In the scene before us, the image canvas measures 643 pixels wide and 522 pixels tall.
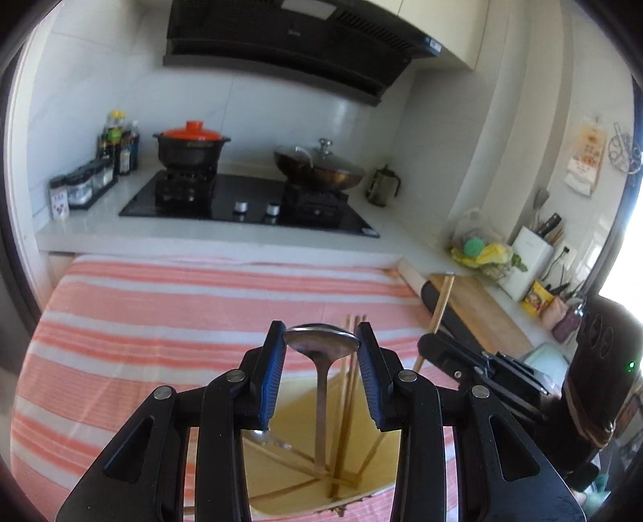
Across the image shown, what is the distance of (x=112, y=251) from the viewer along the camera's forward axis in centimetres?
40.8

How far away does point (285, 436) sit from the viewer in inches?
8.21

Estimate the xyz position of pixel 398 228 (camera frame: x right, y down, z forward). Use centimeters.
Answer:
(29.8, -14.1, 90.2)

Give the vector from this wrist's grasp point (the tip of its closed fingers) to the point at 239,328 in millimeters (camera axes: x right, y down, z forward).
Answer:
(-134, 70, 262)

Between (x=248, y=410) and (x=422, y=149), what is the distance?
42.93 inches

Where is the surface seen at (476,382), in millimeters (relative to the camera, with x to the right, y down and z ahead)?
(87, 64, 106)

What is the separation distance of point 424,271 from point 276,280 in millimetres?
408

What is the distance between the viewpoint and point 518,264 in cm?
68.1

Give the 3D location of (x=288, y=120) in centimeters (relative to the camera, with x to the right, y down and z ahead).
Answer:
(-12.5, -59.5, 89.0)

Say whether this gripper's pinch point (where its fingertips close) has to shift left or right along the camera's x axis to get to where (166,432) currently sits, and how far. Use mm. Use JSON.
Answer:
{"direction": "left", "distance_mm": 42}

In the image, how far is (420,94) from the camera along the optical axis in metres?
0.870

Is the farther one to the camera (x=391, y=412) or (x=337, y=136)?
(x=337, y=136)

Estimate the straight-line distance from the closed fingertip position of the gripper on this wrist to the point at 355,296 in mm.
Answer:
440

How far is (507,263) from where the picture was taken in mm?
678

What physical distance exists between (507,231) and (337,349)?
0.941 meters

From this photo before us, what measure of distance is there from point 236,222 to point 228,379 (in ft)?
1.833

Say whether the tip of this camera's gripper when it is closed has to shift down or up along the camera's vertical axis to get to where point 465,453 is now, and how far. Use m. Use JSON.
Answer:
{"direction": "down", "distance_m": 0.018}

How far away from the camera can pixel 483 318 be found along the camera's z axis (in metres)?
0.493

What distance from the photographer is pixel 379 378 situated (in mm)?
77

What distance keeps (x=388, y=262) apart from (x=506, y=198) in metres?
0.566

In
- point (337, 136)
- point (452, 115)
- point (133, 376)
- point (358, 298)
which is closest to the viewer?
point (133, 376)

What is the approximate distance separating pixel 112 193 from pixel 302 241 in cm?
61.4

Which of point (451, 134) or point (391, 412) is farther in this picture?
point (451, 134)

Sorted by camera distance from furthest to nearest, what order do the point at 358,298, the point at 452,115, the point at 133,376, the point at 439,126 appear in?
the point at 439,126
the point at 452,115
the point at 358,298
the point at 133,376

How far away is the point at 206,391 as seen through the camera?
0.211 feet

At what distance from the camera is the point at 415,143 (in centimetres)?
93.2

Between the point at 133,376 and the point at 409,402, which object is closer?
the point at 409,402
